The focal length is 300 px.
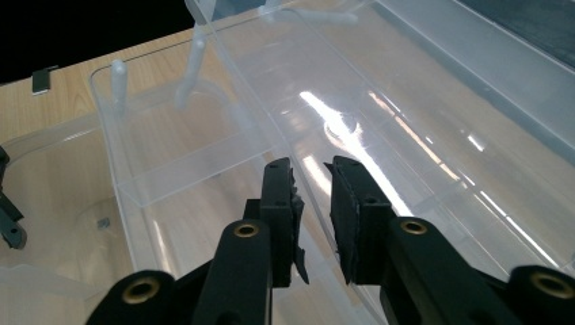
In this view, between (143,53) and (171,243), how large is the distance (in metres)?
0.31

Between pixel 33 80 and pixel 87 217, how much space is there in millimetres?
256

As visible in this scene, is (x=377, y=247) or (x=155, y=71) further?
(x=155, y=71)

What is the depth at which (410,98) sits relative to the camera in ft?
1.24

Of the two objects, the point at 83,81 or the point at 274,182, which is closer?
the point at 274,182

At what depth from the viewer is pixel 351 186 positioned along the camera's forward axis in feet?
0.28

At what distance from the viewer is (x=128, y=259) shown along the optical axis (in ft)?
0.91

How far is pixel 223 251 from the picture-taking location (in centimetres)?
6.3

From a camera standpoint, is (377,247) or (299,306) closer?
(377,247)

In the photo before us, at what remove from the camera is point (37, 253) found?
0.28m

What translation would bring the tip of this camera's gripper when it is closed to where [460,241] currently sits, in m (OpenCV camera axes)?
(0.157, 0.069, 0.168)

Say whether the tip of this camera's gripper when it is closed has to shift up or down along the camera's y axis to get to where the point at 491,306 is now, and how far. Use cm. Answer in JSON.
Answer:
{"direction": "down", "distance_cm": 1.7}

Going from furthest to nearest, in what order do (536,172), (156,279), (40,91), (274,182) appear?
1. (40,91)
2. (536,172)
3. (274,182)
4. (156,279)

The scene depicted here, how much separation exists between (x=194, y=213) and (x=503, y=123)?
37.7 centimetres

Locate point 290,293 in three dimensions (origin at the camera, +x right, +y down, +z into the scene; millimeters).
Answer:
(4, 115, 258)

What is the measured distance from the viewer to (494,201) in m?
0.30

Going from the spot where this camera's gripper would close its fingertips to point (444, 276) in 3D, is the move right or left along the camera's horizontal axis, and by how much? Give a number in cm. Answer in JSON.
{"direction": "right", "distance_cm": 2.1}

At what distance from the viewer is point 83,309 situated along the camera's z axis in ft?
0.83

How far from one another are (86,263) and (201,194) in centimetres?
12.1

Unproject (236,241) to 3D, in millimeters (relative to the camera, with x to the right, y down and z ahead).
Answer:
(-11, 18, 67)

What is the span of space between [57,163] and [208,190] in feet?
0.61

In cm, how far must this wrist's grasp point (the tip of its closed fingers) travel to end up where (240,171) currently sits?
22.3

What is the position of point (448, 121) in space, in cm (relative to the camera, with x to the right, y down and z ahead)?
(19.8, -5.1, 35.9)

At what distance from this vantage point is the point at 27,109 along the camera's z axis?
385 millimetres

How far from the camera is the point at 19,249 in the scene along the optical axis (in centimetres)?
20.7

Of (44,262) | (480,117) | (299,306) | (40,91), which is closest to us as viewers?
(299,306)

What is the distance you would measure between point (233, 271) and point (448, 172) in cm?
32.5
